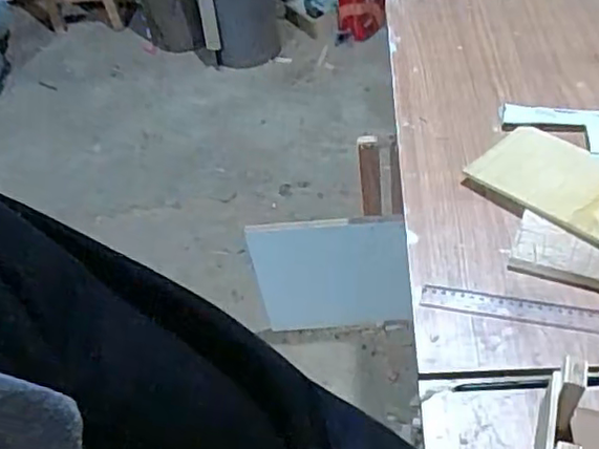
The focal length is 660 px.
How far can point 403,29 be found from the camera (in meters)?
1.055

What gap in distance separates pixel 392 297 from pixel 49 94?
1.625 metres

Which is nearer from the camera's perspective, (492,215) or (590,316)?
(590,316)

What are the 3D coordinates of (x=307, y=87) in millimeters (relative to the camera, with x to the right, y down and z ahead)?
(33, -488, 2355)

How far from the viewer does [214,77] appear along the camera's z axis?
97.57 inches

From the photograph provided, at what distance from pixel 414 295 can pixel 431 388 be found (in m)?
0.113

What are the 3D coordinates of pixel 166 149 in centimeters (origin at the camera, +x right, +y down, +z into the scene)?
(-43.9, -24.9, 224.0)

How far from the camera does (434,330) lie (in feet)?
2.134

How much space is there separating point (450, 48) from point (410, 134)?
23.1cm

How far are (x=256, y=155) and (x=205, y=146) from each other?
0.593ft

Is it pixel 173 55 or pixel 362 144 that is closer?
pixel 362 144

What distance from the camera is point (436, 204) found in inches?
30.22

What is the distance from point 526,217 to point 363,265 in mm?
717

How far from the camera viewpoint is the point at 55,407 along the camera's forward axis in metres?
0.232

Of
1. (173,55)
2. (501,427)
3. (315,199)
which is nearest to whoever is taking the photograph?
(501,427)

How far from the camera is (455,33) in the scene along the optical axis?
40.30 inches

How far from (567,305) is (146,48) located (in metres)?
2.363

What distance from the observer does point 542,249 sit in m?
0.689

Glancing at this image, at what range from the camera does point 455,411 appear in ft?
1.934

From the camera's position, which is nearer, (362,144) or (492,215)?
(492,215)

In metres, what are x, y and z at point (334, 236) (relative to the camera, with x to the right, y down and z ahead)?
(0.073, 0.025, 1.365)

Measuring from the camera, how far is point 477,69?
3.125ft

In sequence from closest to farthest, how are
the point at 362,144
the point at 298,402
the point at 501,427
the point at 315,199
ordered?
the point at 298,402
the point at 501,427
the point at 362,144
the point at 315,199
